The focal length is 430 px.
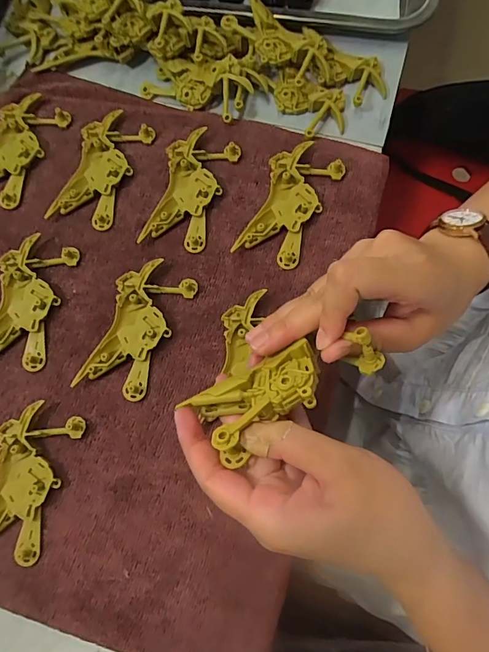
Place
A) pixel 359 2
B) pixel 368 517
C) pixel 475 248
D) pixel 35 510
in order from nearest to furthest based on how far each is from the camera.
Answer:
pixel 368 517 < pixel 475 248 < pixel 35 510 < pixel 359 2

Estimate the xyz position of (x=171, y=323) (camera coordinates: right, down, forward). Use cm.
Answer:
(-5.4, -0.2, 31.5)

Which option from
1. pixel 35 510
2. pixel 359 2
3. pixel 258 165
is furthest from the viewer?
pixel 359 2

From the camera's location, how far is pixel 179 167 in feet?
1.118

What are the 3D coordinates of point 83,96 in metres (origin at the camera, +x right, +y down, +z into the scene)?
(-0.138, -0.197, 0.366)

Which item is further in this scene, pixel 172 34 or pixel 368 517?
pixel 172 34

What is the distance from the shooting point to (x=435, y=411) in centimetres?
31.3

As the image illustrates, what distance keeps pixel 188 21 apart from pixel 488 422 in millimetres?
364

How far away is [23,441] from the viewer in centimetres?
28.8

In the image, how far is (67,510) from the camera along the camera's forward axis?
28.5 cm

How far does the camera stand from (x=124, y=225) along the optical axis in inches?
13.29

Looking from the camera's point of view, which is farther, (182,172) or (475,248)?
(182,172)

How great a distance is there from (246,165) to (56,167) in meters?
0.157

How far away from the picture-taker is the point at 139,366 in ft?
0.997

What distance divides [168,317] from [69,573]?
18.0cm

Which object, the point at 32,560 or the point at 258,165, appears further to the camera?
the point at 258,165

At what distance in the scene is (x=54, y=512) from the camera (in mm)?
285

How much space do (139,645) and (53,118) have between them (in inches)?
15.52

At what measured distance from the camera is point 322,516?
188 millimetres

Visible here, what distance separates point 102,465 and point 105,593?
3.07 inches

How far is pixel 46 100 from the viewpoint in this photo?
1.201 ft

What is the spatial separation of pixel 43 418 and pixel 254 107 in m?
0.302

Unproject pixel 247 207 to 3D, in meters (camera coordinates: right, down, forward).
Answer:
(0.003, -0.094, 0.338)
